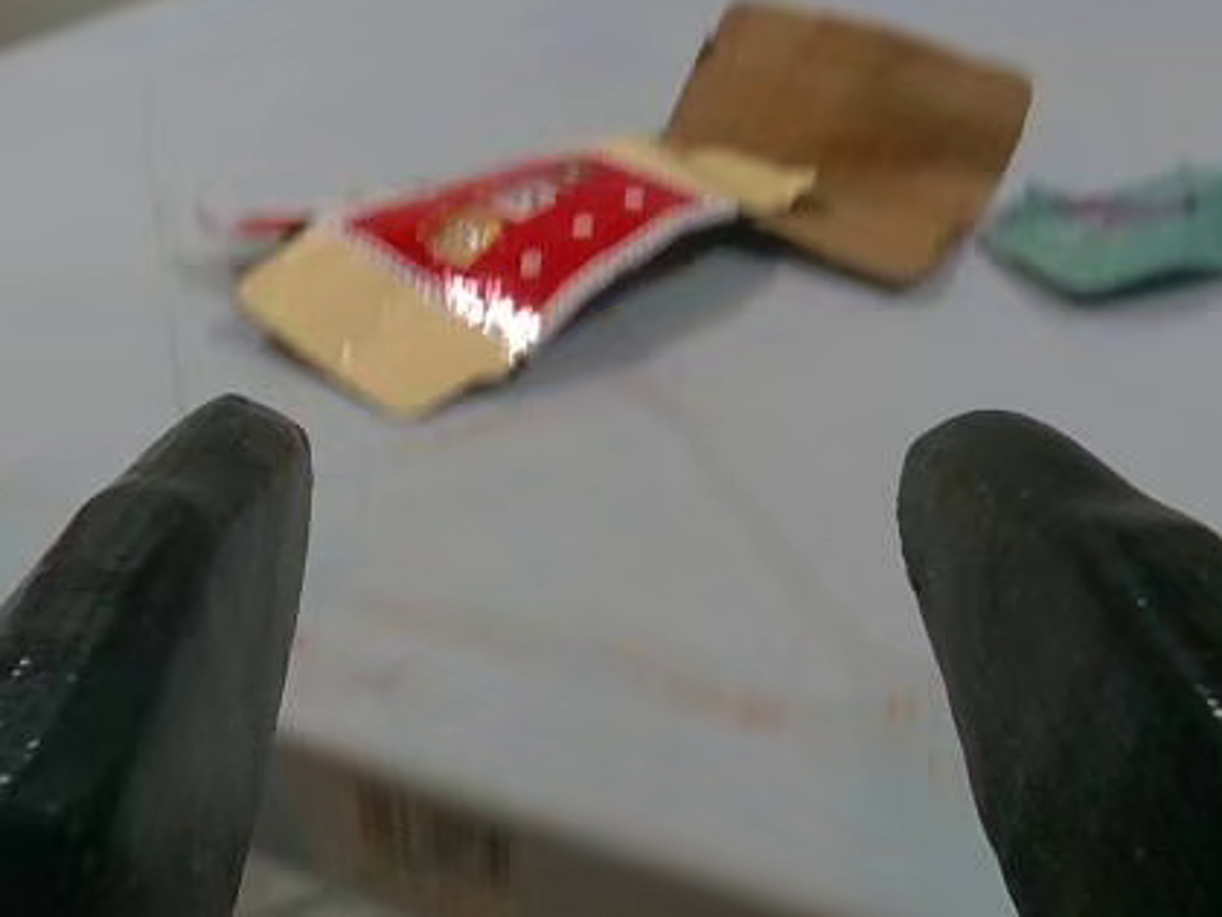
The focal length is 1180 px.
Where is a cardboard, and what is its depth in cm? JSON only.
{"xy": [906, 126], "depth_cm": 37.0}
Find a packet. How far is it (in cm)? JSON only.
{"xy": [423, 295], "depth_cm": 31.2}
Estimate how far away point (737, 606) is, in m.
0.227
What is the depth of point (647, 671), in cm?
21.5
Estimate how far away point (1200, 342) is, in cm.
30.6
